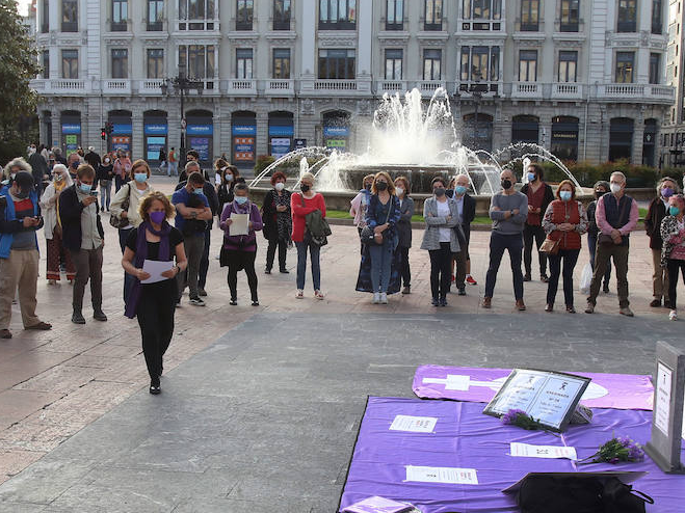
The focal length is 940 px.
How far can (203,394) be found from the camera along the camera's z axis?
835 cm

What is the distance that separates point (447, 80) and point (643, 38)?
1231cm

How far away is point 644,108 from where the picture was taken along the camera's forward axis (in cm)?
5937

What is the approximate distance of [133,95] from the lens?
6320 cm

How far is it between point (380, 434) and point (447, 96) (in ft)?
176

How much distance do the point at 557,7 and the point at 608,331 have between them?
170 feet

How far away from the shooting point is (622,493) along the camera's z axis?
5.49 metres

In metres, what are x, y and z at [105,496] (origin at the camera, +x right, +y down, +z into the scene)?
(-1.48, 1.50, 5.79)

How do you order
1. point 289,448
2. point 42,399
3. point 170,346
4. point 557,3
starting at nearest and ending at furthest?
point 289,448
point 42,399
point 170,346
point 557,3

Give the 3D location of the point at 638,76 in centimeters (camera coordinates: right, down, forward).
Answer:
(1850, -1123, 5924)

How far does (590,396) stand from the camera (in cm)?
825

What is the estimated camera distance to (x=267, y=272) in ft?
54.1

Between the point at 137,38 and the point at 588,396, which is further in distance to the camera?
the point at 137,38

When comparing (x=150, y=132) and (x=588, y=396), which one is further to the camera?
(x=150, y=132)

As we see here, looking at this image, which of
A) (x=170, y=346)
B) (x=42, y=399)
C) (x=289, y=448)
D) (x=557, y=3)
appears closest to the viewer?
(x=289, y=448)

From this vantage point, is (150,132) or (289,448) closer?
(289,448)

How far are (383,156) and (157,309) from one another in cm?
3012

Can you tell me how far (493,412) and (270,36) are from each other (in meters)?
57.2

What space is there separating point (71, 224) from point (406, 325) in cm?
448

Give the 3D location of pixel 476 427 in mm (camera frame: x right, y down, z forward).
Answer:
(1062, 1357, 7382)

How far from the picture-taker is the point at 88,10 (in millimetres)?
63679

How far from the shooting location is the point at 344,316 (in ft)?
41.1

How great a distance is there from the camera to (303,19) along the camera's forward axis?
203ft
